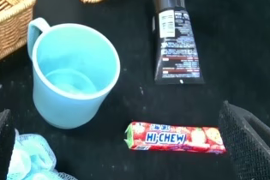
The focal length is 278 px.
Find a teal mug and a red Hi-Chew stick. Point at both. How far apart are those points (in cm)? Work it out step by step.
Teal mug: pixel (74, 72), depth ≈ 31.3 cm
Red Hi-Chew stick: pixel (176, 138), depth ≈ 32.4 cm
Offset in the image plane ≈ 14.0 cm
Depth offset = 32.4 − 31.3 = 1.1 cm
Straight-line distance = √(offset in the image plane² + depth offset²) = √(14.0² + 1.1²) = 14.0 cm
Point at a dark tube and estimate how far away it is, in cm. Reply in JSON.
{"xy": [175, 48], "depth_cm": 37.5}
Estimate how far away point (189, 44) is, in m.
0.38
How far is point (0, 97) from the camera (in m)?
0.32
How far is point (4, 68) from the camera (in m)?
0.33
